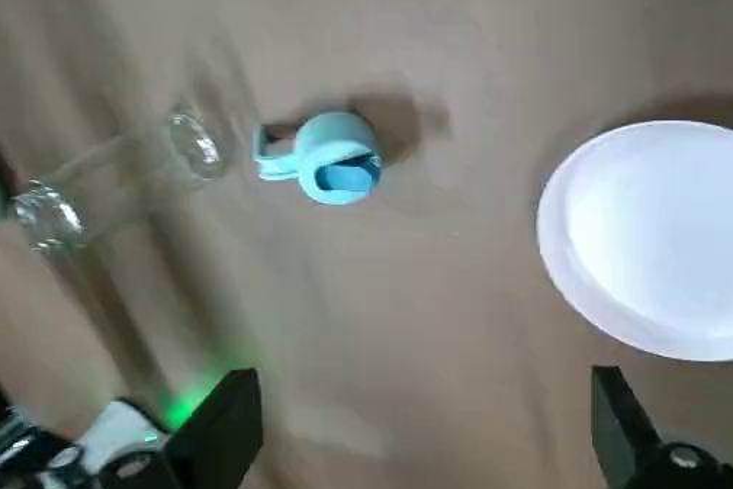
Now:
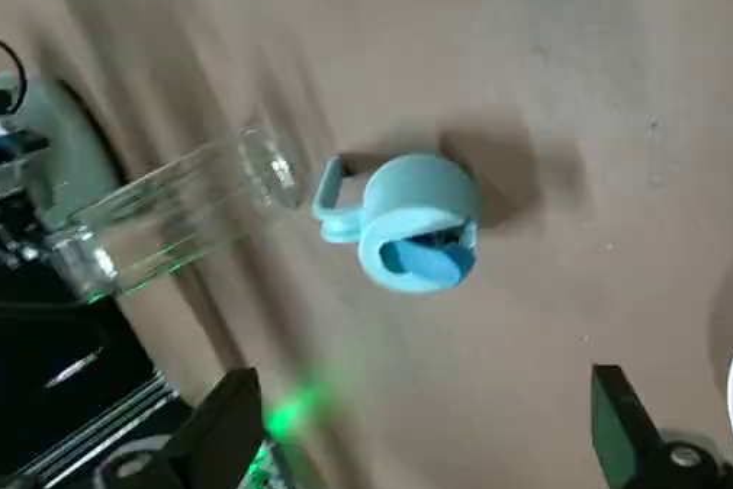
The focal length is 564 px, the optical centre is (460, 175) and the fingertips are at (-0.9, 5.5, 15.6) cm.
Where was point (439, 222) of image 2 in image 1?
[356, 150]
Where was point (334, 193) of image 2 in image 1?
[264, 151]
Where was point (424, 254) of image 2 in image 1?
[347, 171]
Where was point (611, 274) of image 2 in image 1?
[469, 181]
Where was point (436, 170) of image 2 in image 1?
[349, 119]
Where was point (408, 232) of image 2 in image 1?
[335, 158]
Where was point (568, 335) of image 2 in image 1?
[444, 232]
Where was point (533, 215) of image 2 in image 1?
[416, 151]
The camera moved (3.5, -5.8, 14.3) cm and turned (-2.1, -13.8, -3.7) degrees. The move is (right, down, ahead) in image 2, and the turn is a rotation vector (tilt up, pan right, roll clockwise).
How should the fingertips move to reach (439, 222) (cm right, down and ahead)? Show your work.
In image 1: (356, 150)
Lens distortion: small
With the camera's turn undone = (356, 150) rotated by (2.1, 13.8, 3.7) degrees = (495, 127)
Parallax in y = 127 − 222 = -95 px
Pixels from centre = 127 − 175 = -48 px
Depth = (focal length × move down − pixels from centre × move ahead) ÷ parallax = (564 × (-5.8) − (-48) × 14.3) ÷ (-95) = (-3271.2 − (-686.4)) ÷ (-95) = -2584.8 ÷ (-95) = 27.2 cm
Right of the camera = (x − centre x) × depth ÷ focal length = (439 − 460) × 27.2 ÷ 564 = -1.0 cm
Down from the camera = (y − centre y) × depth ÷ focal length = (222 − 175) × 27.2 ÷ 564 = 2.3 cm
From the fingertips = (right, down, depth) − fingertips = (-1.0, 2.3, 27.2) − (-0.9, 5.5, 15.6) = (-0.1, -3.2, 11.6) cm
Between the fingers? no
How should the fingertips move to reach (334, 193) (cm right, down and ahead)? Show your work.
In image 1: (264, 151)
Lens distortion: small
With the camera's turn undone = (264, 151) rotated by (2.1, 13.8, 3.7) degrees = (409, 124)
Parallax in x = 409 − 334 = 75 px
Pixels from centre = 409 − 460 = -51 px
Depth = (focal length × move right − pixels from centre × move ahead) ÷ parallax = (564 × 3.5 − (-51) × 14.3) ÷ 75 = (1974 − (-729.3)) ÷ 75 = 2703.3 ÷ 75 = 36.0 cm
Right of the camera = (x − centre x) × depth ÷ focal length = (334 − 460) × 36.0 ÷ 564 = -8.0 cm
Down from the camera = (y − centre y) × depth ÷ focal length = (193 − 175) × 36.0 ÷ 564 = 1.1 cm
From the fingertips = (right, down, depth) − fingertips = (-8.0, 1.1, 36.0) − (-0.9, 5.5, 15.6) = (-7.1, -4.4, 20.4) cm
Between the fingers? no
